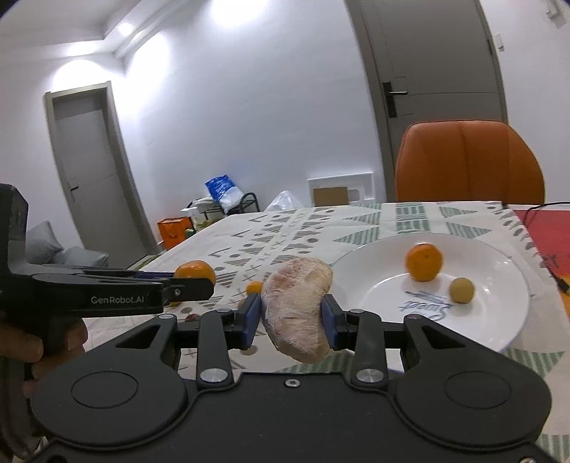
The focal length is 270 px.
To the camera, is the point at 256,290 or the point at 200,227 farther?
the point at 200,227

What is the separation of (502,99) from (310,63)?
1.26 meters

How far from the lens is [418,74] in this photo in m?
1.25

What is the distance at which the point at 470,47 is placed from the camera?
3.342 ft

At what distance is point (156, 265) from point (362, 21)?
172.6 cm

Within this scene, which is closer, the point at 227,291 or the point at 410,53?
the point at 227,291

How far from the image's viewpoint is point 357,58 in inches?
53.36

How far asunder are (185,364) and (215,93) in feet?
6.86

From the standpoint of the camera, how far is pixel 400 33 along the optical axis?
1171 millimetres

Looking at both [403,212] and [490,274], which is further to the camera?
[403,212]

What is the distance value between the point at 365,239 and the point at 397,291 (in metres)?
0.14

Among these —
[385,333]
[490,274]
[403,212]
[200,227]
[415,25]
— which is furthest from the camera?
[200,227]

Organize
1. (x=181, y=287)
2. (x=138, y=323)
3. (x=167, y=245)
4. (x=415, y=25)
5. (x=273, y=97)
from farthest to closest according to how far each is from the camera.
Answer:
(x=167, y=245)
(x=273, y=97)
(x=415, y=25)
(x=138, y=323)
(x=181, y=287)

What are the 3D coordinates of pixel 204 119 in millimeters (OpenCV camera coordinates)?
(-732, -957, 1976)

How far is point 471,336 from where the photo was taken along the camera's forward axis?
17.6 centimetres

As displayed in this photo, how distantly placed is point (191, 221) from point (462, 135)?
89.81 inches

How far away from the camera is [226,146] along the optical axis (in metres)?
2.00

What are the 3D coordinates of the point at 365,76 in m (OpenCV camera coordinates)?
(0.450, -0.984, 1.393)

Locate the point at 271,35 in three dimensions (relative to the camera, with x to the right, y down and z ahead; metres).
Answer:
(-0.151, -1.396, 1.469)

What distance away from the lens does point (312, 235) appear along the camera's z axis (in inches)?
17.85

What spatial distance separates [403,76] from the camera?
129.8cm

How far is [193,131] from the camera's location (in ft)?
6.79

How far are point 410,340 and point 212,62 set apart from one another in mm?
2262
